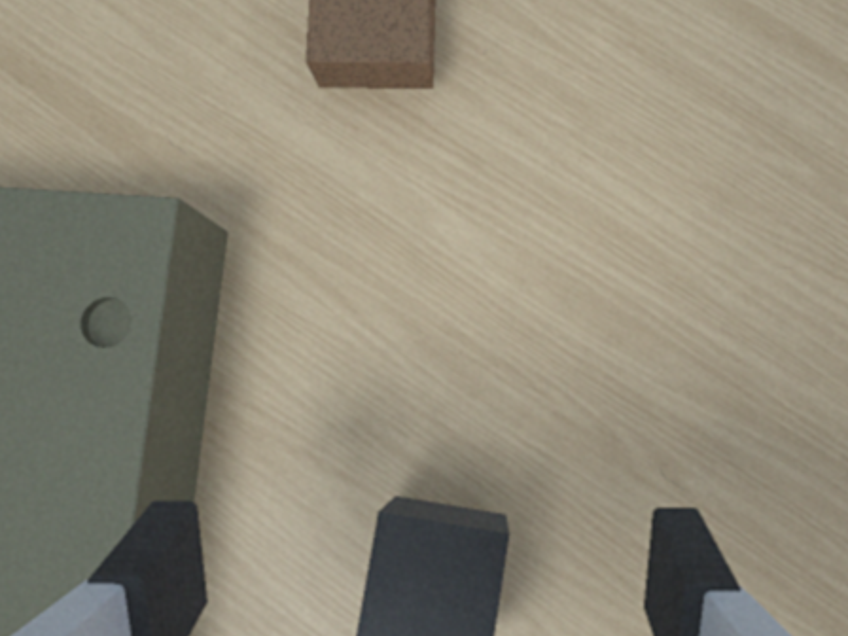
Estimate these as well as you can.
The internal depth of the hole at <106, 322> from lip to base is 4 mm.
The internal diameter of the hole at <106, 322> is 14 mm.
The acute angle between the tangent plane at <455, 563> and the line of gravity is 90 degrees.
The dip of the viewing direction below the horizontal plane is 81 degrees.
